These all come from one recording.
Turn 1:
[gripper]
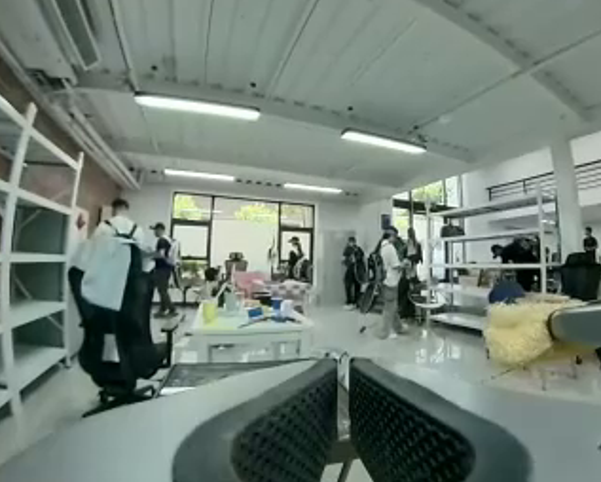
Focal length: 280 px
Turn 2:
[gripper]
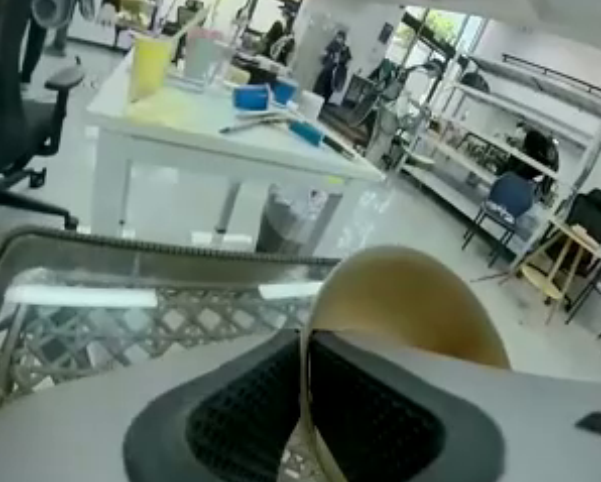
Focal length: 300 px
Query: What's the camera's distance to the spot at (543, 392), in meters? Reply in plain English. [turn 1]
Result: Measured from the camera, the spot at (543, 392) is 1.67 m away.
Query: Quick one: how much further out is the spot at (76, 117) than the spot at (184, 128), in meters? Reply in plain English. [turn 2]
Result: The depth offset of the spot at (76, 117) relative to the spot at (184, 128) is 1.44 m.
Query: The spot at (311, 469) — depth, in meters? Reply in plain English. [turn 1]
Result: Relative to the camera, the spot at (311, 469) sits at a depth of 0.08 m.
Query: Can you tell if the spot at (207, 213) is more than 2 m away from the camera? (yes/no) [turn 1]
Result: Yes.
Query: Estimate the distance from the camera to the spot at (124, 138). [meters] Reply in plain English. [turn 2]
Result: The camera sees the spot at (124, 138) at a depth of 0.41 m.
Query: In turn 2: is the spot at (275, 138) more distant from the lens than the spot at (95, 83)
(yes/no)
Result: No.
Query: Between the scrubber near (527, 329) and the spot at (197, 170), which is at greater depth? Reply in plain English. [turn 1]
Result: Measured from the camera, the farther of the scrubber near (527, 329) and the spot at (197, 170) is the spot at (197, 170).
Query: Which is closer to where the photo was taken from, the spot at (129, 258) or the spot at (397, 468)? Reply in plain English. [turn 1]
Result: Of the spot at (129, 258) and the spot at (397, 468), nearest the camera position is the spot at (397, 468).
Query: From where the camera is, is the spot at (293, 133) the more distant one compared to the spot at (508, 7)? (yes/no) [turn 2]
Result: No.
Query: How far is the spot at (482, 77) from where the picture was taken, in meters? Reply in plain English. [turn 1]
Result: From the lens, the spot at (482, 77) is about 2.23 m away.
